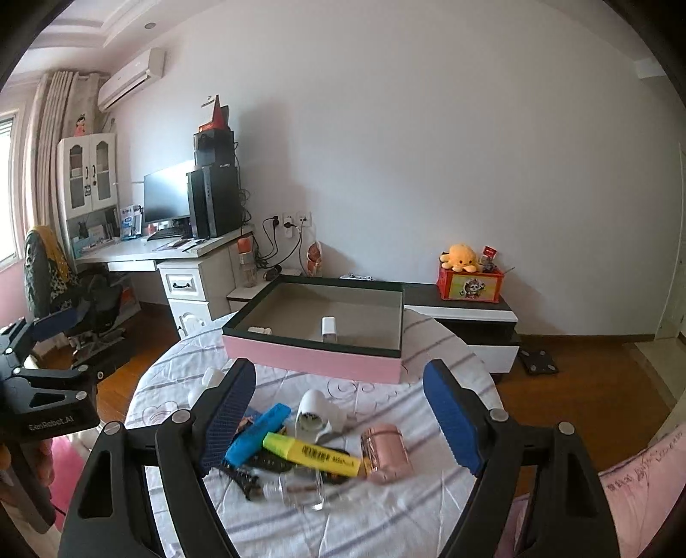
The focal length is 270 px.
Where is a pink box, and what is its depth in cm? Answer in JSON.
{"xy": [291, 307], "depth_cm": 55.9}
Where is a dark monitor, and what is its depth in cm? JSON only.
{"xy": [165, 189], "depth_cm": 133.8}
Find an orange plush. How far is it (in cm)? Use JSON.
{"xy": [461, 258], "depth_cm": 117.1}
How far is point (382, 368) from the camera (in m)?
0.345
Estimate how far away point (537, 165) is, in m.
1.040
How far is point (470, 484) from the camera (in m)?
0.193
